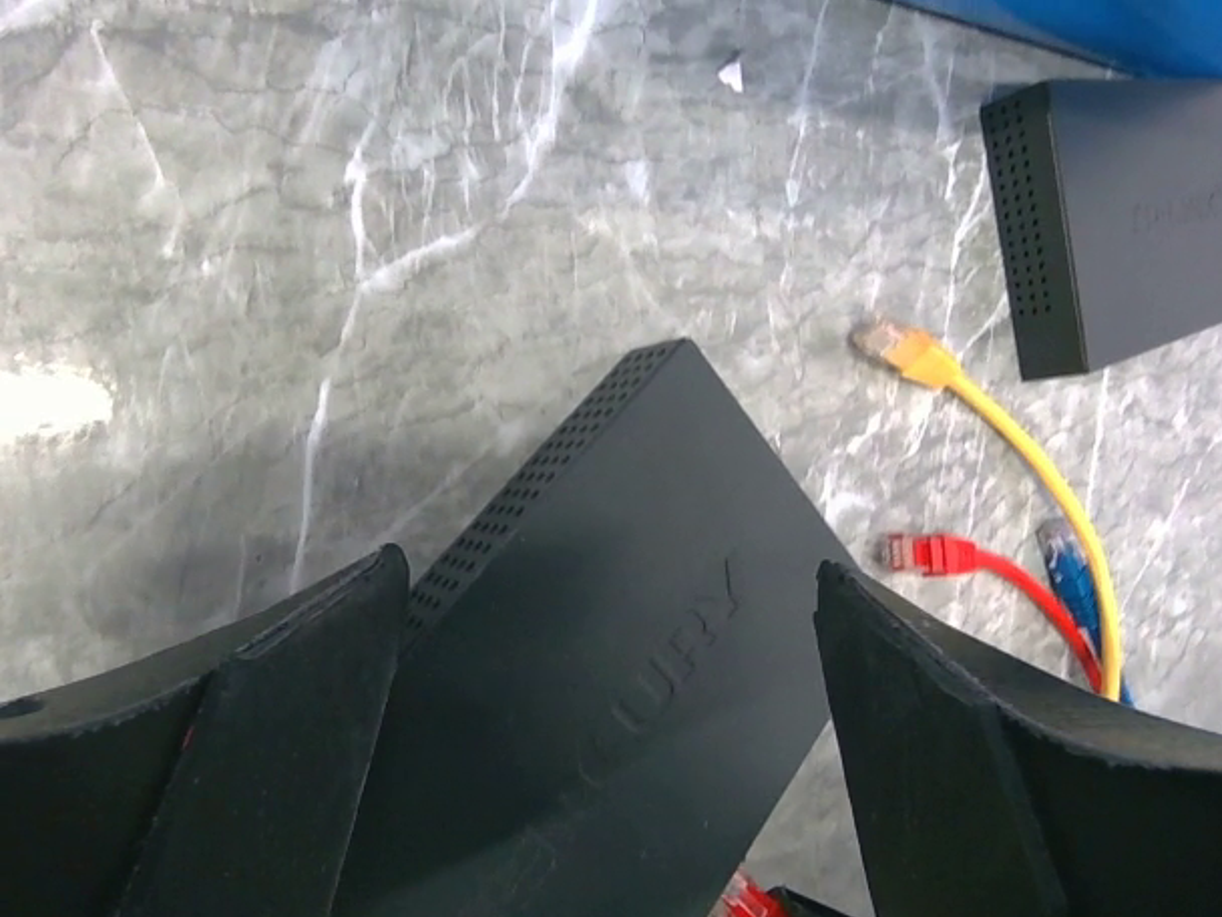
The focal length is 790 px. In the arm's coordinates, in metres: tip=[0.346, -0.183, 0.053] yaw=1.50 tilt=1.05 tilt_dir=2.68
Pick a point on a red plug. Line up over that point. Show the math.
Red plug: at (939, 556)
Where the gripper would land: (574, 571)
Gap right in the image ≈ 0.146 m
Gap up in the image ≈ -0.001 m
Image right, in the arm's axes = (cos(yaw), sin(yaw)) = (cos(1.50), sin(1.50)) = (0.071, 0.997)
Image up, in the arm's axes = (-sin(yaw), cos(yaw)) = (-0.997, 0.071)
Move = gap right × image right + gap up × image up = 0.146 × (0.071, 0.997) + (-0.001) × (-0.997, 0.071) = (0.011, 0.145) m
New position = tip + move = (0.346, -0.183) + (0.011, 0.145) = (0.357, -0.038) m
Distance to move = √(0.011² + 0.145²) = 0.145 m
Lined up before moving (within 0.02 m)? 0.145 ≥ 0.02, so no
